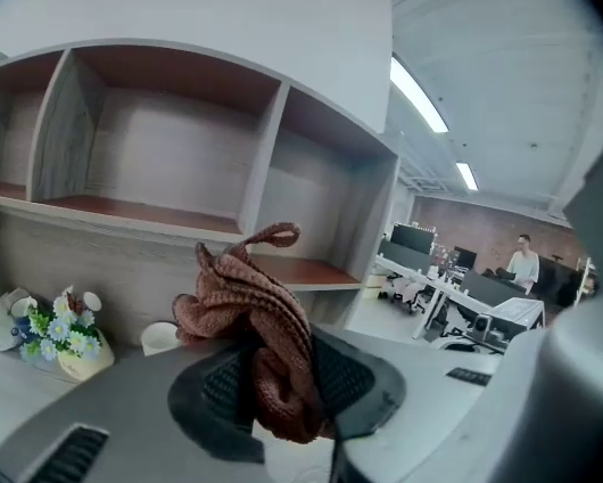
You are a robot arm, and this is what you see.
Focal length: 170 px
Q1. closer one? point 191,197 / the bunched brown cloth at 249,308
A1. The bunched brown cloth at 249,308.

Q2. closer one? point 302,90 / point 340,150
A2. Point 302,90.

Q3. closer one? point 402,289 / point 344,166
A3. Point 344,166.

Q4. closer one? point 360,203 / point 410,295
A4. Point 360,203.

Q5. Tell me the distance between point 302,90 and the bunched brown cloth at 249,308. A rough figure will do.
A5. 26 cm.

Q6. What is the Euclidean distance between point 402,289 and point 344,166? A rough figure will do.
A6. 325 cm.

